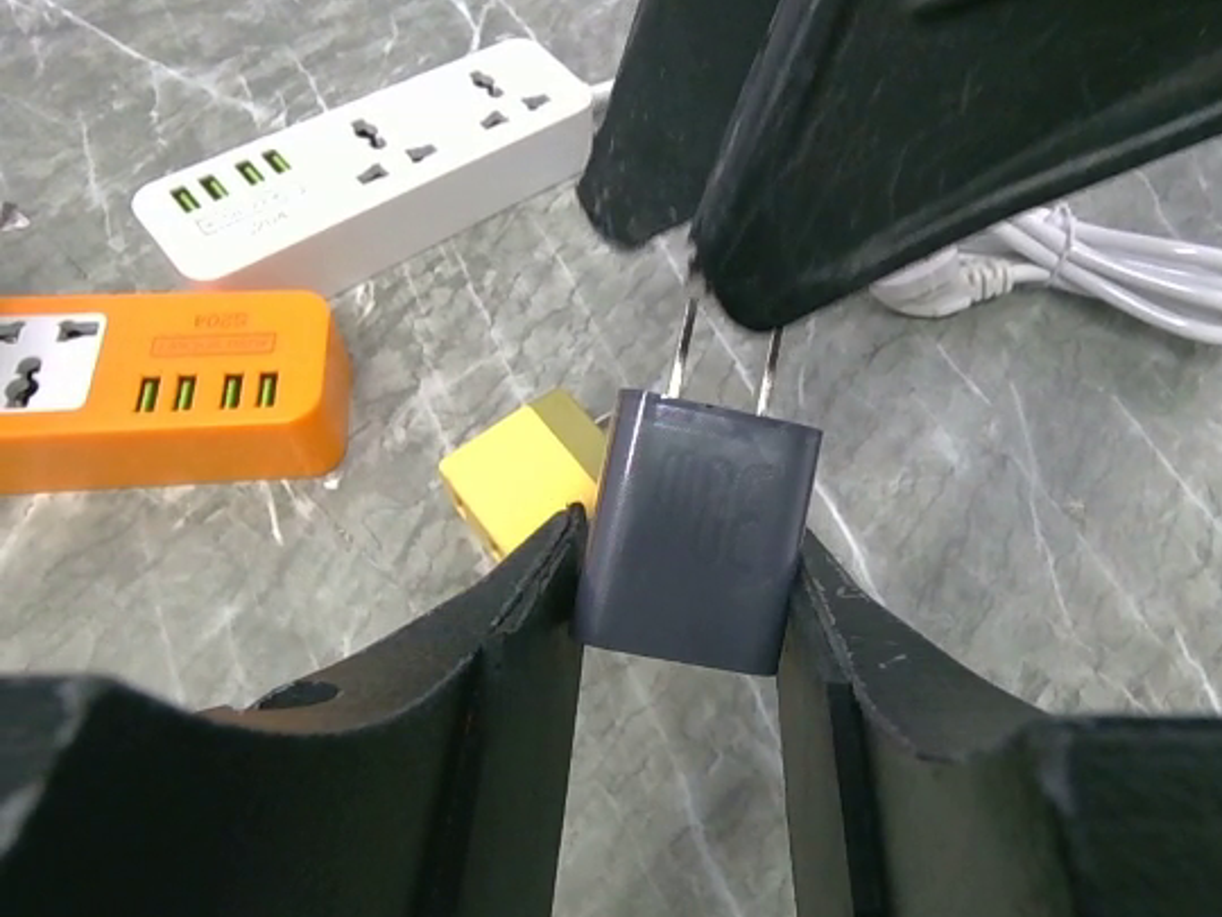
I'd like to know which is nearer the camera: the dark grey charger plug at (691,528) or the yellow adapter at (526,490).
The dark grey charger plug.
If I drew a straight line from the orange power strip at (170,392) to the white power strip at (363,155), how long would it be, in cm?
About 10.7 cm.
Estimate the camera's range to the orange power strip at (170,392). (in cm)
About 24.7 cm.
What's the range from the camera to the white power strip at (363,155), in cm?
About 30.4 cm.
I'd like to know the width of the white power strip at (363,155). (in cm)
About 5.8 cm.
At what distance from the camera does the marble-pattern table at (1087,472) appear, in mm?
About 314 mm.
